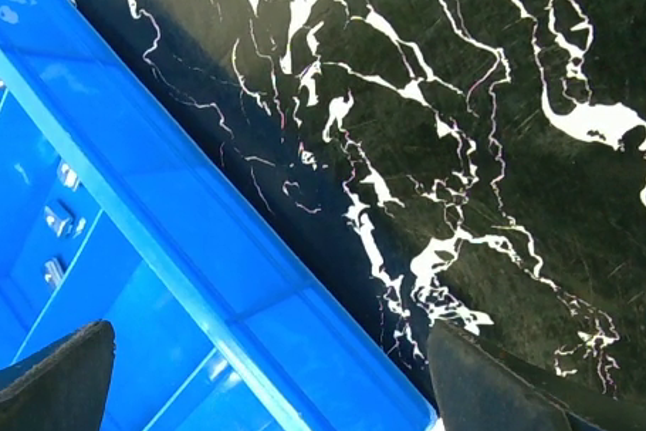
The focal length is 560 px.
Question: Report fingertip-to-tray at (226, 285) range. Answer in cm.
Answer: Around 7.3 centimetres to the tray at (226, 285).

